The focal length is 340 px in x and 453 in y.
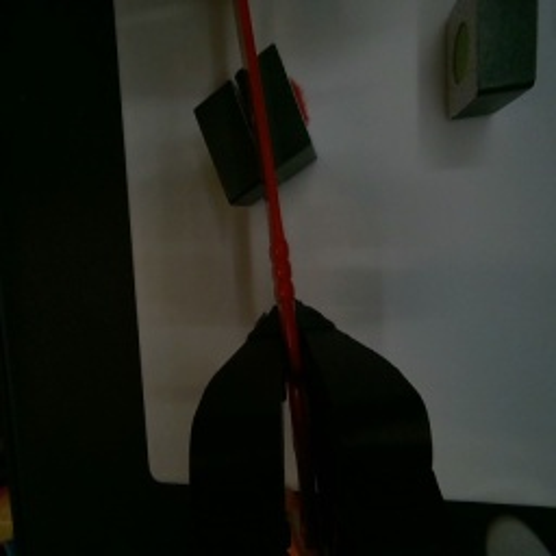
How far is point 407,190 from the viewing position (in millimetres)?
171

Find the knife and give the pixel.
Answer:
(266, 153)

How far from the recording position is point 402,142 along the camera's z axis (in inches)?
6.65

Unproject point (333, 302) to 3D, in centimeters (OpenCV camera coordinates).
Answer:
(2.8, 1.0, 18.0)

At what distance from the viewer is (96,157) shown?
19.2 cm

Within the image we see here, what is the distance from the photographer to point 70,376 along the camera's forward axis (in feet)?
0.694

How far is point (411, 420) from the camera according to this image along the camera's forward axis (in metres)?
0.072

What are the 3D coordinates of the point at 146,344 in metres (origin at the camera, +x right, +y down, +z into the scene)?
(-0.080, 0.029, 0.202)

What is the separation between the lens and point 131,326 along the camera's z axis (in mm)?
202

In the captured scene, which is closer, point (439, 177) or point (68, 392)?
point (439, 177)

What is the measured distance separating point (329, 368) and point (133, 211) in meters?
0.149

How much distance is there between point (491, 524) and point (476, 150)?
0.478ft

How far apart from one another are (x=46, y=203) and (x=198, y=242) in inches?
3.81

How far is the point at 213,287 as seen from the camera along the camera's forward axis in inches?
7.56

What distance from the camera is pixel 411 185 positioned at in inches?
6.70

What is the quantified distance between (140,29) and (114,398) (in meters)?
0.162
